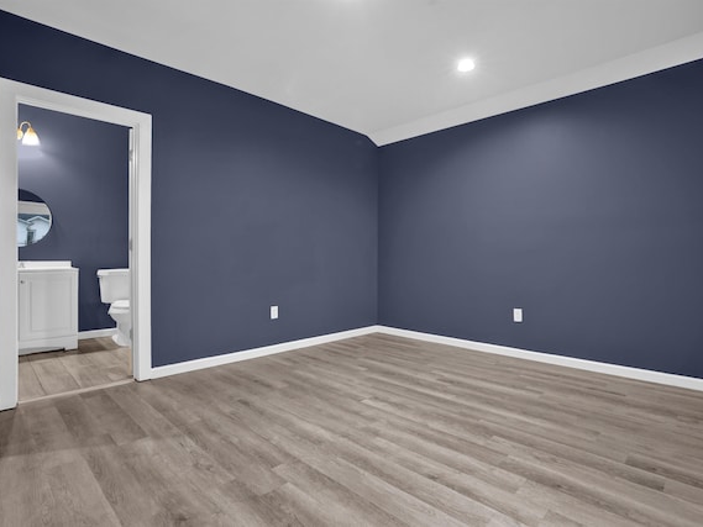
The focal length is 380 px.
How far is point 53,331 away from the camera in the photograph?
3.94 m

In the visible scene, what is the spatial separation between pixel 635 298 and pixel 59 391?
14.1 ft

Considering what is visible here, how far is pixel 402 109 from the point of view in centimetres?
399

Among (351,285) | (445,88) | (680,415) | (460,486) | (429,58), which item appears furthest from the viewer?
(351,285)

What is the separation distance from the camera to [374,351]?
12.7 ft

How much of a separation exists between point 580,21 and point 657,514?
2.72m

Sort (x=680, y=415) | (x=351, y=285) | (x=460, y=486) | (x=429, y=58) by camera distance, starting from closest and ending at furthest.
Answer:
(x=460, y=486), (x=680, y=415), (x=429, y=58), (x=351, y=285)

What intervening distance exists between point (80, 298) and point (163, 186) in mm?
2342

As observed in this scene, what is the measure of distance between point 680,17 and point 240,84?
327 centimetres

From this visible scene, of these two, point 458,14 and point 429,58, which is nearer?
point 458,14

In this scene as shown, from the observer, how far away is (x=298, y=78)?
331 cm

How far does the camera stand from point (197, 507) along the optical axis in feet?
4.79

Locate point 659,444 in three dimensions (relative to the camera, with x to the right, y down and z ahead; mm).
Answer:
(1540, 908, 1845)

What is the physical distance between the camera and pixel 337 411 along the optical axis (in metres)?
2.35

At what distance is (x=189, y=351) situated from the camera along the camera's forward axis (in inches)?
127

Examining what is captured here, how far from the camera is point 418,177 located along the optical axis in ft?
14.5

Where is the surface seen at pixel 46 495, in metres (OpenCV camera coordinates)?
(-1.20, 0.92, 1.57)

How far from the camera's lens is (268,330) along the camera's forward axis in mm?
3773

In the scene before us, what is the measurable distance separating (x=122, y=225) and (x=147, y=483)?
13.1 ft

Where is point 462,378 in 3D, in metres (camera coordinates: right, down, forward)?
(0.88, 0.90, 2.96)

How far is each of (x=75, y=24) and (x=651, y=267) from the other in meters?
4.38

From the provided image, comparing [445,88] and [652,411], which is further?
[445,88]

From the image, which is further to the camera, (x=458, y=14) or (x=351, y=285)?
(x=351, y=285)
